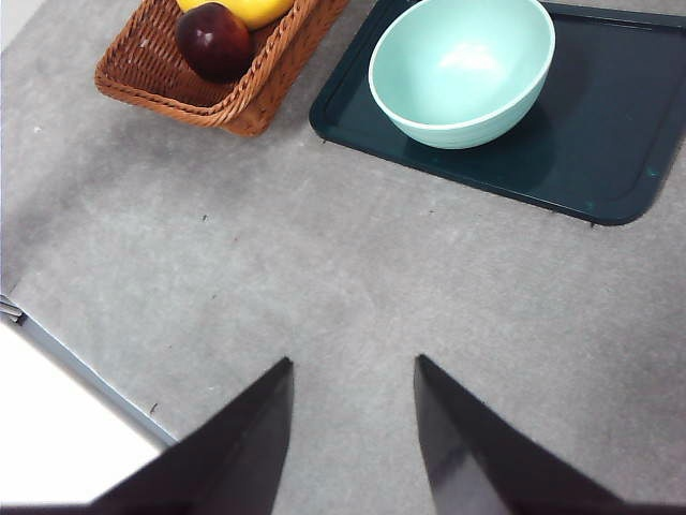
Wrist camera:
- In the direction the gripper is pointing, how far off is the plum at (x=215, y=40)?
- Something like 35.0 centimetres.
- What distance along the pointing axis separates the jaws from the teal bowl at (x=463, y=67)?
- 29.3 centimetres from the fingertips.
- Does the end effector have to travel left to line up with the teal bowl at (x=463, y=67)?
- no
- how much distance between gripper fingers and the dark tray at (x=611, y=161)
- Estimated at 26.6 centimetres.
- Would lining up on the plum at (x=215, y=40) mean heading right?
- no
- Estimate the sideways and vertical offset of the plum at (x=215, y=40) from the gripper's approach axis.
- The gripper should go 11.6 centimetres left and 9.4 centimetres up.
